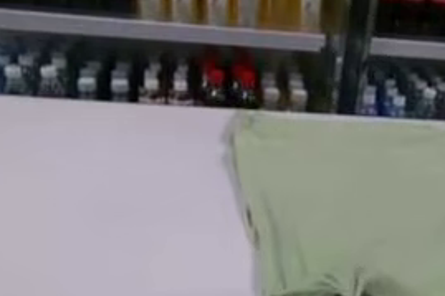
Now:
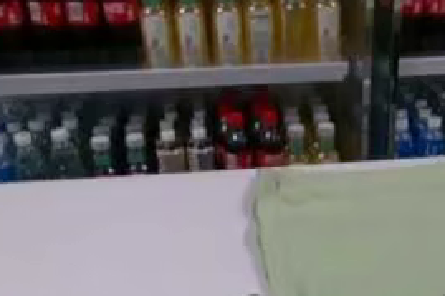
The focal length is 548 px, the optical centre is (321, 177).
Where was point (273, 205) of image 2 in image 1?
[248, 138]
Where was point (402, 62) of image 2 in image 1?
[375, 41]
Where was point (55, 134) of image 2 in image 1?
[44, 71]
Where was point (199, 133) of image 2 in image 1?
[180, 85]
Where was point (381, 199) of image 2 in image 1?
[332, 141]
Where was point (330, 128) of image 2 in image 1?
[303, 95]
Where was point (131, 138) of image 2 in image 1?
[116, 83]
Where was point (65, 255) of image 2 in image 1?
[74, 153]
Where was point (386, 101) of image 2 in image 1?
[356, 76]
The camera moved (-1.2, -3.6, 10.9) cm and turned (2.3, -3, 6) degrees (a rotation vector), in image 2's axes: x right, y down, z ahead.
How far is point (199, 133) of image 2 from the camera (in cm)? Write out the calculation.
Same point in image 1: (180, 85)
Lens distortion: small
Corrected for the turn = (180, 85) rotated by (-2.3, 3, -6) degrees = (203, 122)
Shift in y = 122 - 133 = -11 px
Pixels from centre = 122 - 177 = -55 px
Depth = (focal length * move down - pixels from centre * move ahead) / shift = (548 * (-3.6) - (-55) * 10.9) / (-11) = (-1972.8 - (-599.5)) / (-11) = -1373.3 / (-11) = 124.8 cm
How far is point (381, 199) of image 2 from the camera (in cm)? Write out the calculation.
Same point in image 1: (332, 141)
Lens distortion: small
Corrected for the turn = (332, 141) rotated by (-2.3, 3, -6) degrees = (358, 161)
Shift in y = 161 - 199 = -38 px
Pixels from centre = 161 - 177 = -16 px
Depth = (focal length * move down - pixels from centre * move ahead) / shift = (548 * (-3.6) - (-16) * 10.9) / (-38) = (-1972.8 - (-174.4)) / (-38) = -1798.4 / (-38) = 47.3 cm
